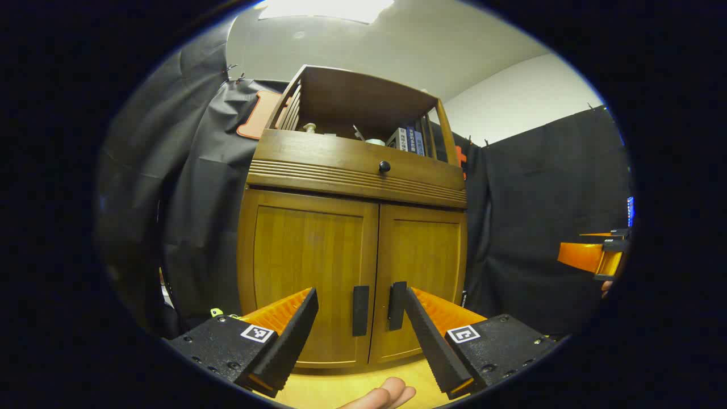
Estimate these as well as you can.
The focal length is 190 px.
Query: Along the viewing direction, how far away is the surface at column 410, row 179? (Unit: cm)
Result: 39.5cm
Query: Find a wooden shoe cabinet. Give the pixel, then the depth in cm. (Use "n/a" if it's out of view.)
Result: column 352, row 228, 33.0cm
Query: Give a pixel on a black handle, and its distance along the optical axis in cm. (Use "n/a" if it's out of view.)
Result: column 360, row 311, 28.4cm
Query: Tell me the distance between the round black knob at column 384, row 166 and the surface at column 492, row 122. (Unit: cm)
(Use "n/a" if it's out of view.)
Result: 208.4cm
